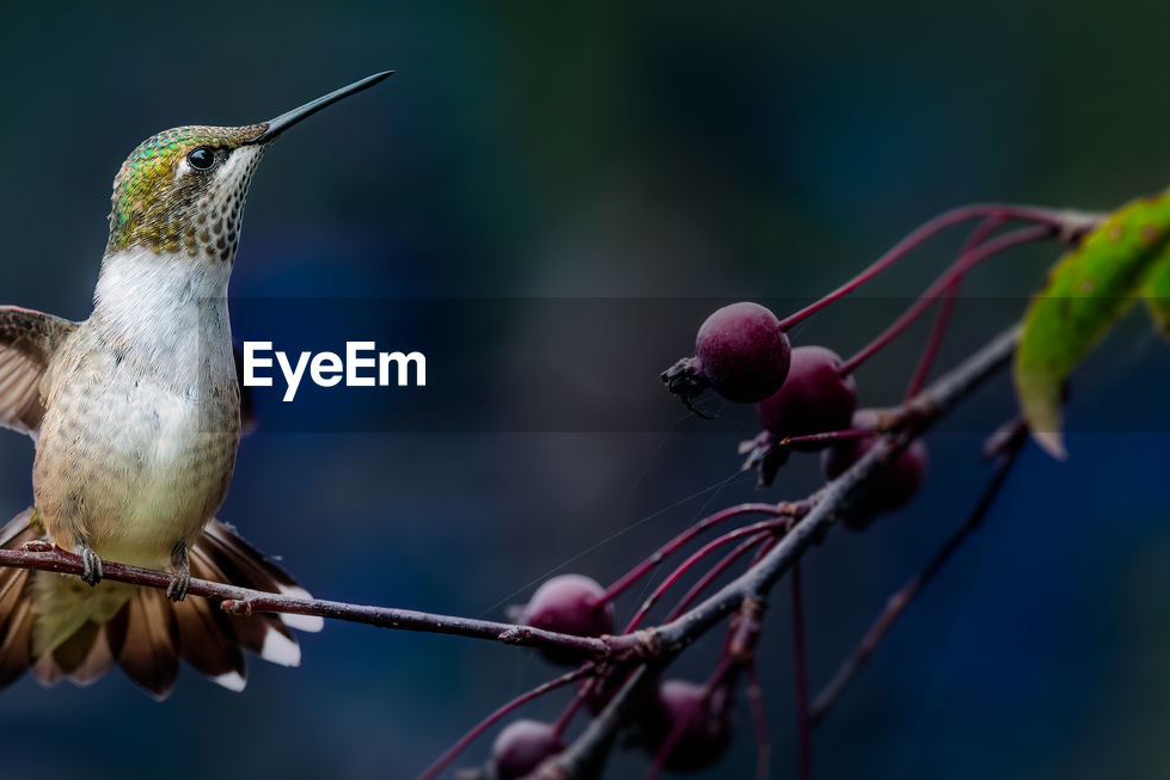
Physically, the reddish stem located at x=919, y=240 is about 33 millimetres in length.
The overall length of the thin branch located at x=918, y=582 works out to 43 millimetres.
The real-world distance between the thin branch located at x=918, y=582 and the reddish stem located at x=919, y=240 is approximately 40 millimetres.
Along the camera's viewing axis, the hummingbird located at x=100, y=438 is 207 millimetres out.
